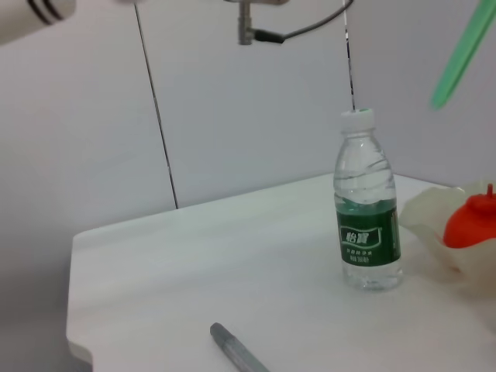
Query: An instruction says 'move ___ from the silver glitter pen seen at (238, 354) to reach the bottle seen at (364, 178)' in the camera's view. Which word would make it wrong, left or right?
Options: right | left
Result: left
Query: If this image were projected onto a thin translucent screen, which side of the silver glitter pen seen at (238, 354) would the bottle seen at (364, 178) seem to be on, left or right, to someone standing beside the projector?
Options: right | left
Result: right
